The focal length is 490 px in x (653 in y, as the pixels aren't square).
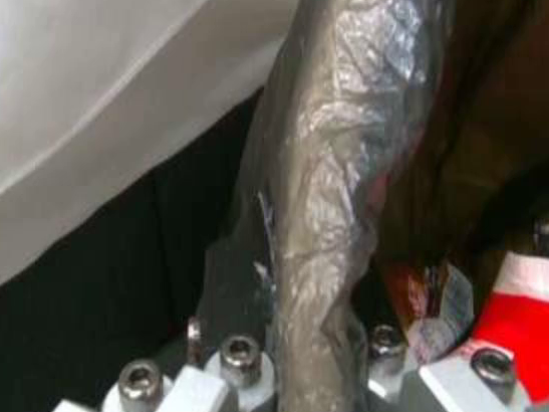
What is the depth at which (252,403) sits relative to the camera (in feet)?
0.287

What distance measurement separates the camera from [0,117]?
109mm

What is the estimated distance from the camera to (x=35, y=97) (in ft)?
0.369

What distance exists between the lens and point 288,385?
8.5 cm

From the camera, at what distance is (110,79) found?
0.420 feet

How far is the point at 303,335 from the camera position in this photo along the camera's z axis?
8.6 centimetres

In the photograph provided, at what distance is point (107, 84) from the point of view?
0.128 m

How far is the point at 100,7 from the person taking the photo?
0.114 meters

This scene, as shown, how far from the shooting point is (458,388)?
83 millimetres
